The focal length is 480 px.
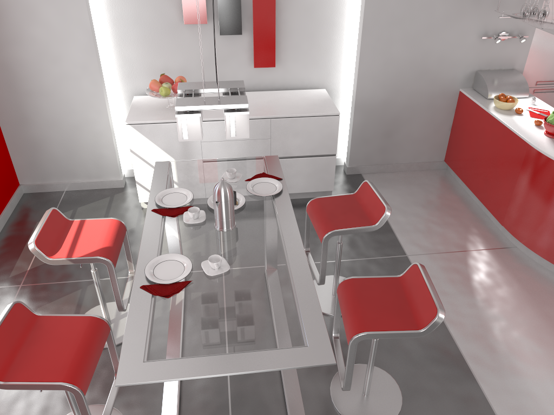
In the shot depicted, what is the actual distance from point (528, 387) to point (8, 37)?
4.55m

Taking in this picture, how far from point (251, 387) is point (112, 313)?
1.15 meters

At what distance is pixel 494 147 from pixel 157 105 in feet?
9.71

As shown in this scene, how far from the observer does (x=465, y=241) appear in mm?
4057

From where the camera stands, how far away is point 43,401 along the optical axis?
2.76 meters

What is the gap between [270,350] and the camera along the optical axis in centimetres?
183

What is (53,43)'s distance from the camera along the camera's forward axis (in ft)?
13.0

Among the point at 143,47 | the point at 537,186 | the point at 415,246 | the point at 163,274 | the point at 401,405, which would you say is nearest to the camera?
the point at 163,274

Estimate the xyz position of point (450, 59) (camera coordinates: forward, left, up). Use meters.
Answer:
(4.49, -1.63, 1.38)

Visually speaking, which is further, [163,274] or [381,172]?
[381,172]

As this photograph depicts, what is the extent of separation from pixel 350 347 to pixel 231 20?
3.08m

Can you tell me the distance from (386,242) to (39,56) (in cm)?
330

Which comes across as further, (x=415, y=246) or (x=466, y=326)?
(x=415, y=246)

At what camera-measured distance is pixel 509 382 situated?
2.89m

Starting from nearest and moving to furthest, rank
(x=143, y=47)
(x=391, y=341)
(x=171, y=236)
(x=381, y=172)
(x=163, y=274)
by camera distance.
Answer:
1. (x=163, y=274)
2. (x=171, y=236)
3. (x=391, y=341)
4. (x=143, y=47)
5. (x=381, y=172)

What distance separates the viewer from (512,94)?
4420mm

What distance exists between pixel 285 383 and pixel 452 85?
3298 millimetres

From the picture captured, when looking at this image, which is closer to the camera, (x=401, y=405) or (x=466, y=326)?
(x=401, y=405)

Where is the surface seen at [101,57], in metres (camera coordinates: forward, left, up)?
(4.28, 1.56, 1.35)

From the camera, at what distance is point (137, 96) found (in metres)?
4.43

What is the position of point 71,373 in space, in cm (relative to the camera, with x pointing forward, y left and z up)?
(205, 88, -71)

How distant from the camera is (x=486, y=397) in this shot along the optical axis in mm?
2803

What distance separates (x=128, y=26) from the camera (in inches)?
164
